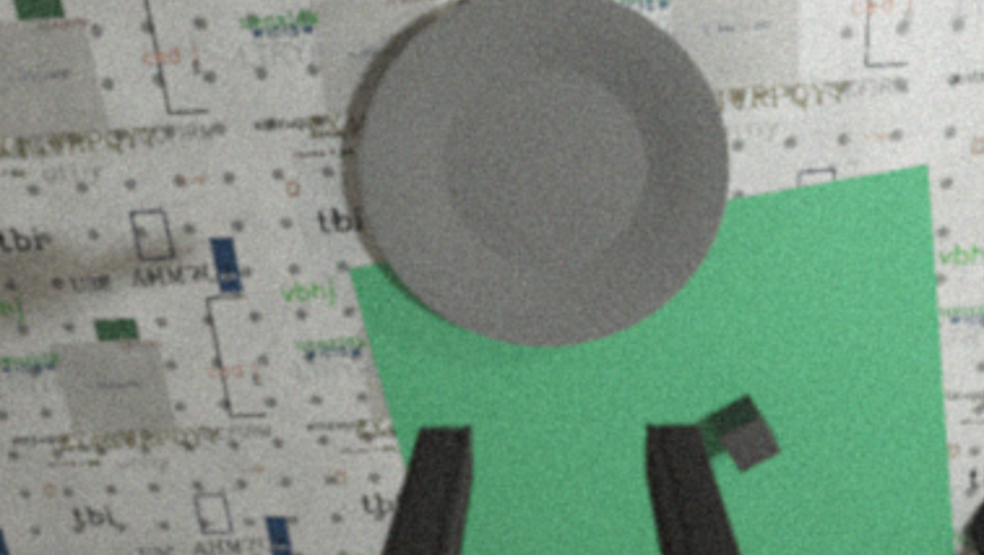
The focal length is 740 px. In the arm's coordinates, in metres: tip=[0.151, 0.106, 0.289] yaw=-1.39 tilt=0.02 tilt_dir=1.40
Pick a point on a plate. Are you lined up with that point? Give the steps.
Plate: at (545, 168)
Spot straight below the gripper: (561, 159)
Offset right in the picture: about -0.010 m
Offset up in the picture: about -0.004 m
Picture right, in the arm's axes = (cos(yaw), sin(yaw)) = (cos(-1.39), sin(-1.39)) = (0.180, -0.984)
Picture up, in the arm's axes = (-sin(yaw), cos(yaw)) = (0.984, 0.180)
Move = offset right * picture right + offset up * picture up = -0.010 * (0.180, -0.984) + (-0.004) * (0.984, 0.180) = (-0.006, 0.009) m
Target = tip + move = (0.151, 0.106) + (-0.006, 0.009) = (0.145, 0.115) m
Distance to move = sqrt((-0.006)^2 + 0.009^2) = 0.011 m
Lined up (within 0.02 m)? 0.011 < 0.02, so yes
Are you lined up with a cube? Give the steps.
Cube: at (745, 433)
Spot straight below the gripper: (561, 159)
Offset right in the picture: about 0.112 m
Offset up in the picture: about -0.169 m
Picture right, in the arm's axes = (cos(yaw), sin(yaw)) = (cos(-1.39), sin(-1.39)) = (0.180, -0.984)
Picture up, in the arm's axes = (-sin(yaw), cos(yaw)) = (0.984, 0.180)
Move = offset right * picture right + offset up * picture up = 0.112 * (0.180, -0.984) + (-0.169) * (0.984, 0.180) = (-0.146, -0.141) m
Target = tip + move = (0.151, 0.106) + (-0.146, -0.141) = (0.005, -0.035) m
Distance to move = sqrt((-0.146)^2 + (-0.141)^2) = 0.203 m
Lined up (within 0.02 m)? 0.203 >= 0.02, so no
